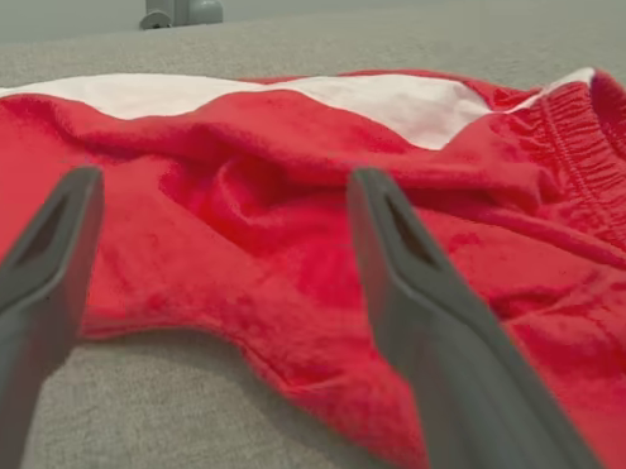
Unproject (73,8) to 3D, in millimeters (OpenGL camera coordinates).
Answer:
(-246, 237, -594)

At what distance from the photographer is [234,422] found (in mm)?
177

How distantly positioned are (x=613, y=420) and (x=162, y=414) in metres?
0.112

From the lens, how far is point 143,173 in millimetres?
210

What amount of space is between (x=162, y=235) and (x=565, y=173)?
151 mm

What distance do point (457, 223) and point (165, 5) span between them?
53.9 centimetres

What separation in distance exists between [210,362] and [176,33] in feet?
0.795

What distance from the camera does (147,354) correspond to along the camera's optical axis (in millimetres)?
185

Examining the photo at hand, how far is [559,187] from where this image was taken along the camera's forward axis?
0.240 m

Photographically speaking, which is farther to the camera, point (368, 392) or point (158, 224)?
point (158, 224)

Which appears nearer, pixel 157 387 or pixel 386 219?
pixel 386 219

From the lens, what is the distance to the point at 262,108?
0.234 meters

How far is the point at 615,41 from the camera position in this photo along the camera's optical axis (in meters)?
0.399

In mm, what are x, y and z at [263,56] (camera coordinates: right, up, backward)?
(-26, 99, -334)

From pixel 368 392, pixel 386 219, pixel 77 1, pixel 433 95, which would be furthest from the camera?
pixel 77 1

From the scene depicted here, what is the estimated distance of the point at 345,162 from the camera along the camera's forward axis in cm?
20.9

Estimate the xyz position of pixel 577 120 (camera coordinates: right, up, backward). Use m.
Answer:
(0.099, 0.044, -0.247)

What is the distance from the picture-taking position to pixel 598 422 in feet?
0.542

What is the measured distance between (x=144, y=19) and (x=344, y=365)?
1.901 feet

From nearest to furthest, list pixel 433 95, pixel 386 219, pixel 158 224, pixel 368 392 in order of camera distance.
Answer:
pixel 386 219, pixel 368 392, pixel 158 224, pixel 433 95

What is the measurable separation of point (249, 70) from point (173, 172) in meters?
0.120

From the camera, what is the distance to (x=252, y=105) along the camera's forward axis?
0.766 ft
